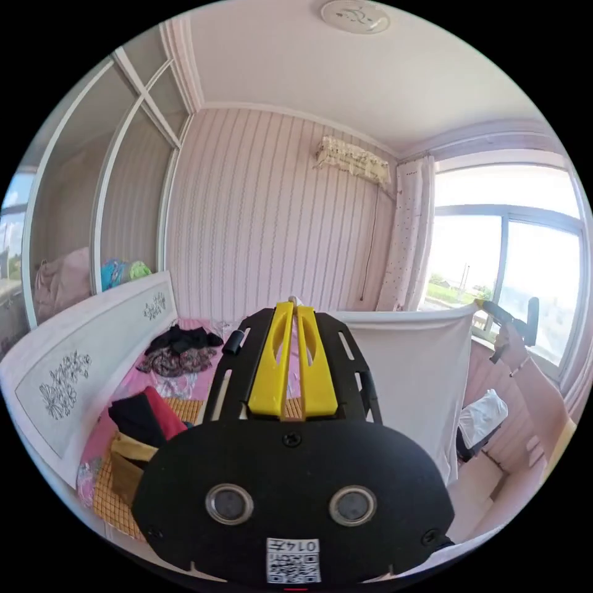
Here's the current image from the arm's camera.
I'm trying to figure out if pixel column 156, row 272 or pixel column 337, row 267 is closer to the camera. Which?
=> Pixel column 156, row 272
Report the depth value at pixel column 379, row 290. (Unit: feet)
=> Approximately 8 feet
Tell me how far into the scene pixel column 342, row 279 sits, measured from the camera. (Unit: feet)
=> Approximately 7 feet
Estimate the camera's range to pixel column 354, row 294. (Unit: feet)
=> Approximately 7 feet
